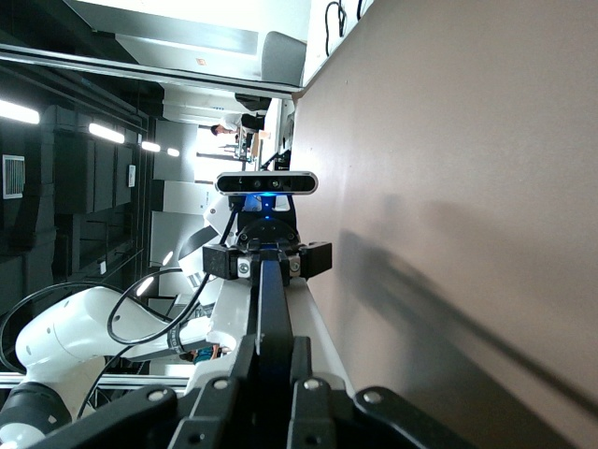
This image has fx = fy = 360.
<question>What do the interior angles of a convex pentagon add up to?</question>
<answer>They add up to 540 degrees.</answer>
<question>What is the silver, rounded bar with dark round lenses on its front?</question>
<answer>It is a camera module.</answer>
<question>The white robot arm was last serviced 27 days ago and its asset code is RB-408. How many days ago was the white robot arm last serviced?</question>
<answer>27 days ago</answer>
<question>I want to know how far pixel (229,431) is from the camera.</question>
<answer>93 mm.</answer>
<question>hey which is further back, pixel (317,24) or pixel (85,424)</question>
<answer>Pixel (317,24).</answer>
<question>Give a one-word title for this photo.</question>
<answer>Robotics</answer>
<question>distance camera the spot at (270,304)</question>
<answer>176 mm.</answer>
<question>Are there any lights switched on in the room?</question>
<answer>Yes, there are.</answer>
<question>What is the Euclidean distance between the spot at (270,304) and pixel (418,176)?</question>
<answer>262 mm.</answer>
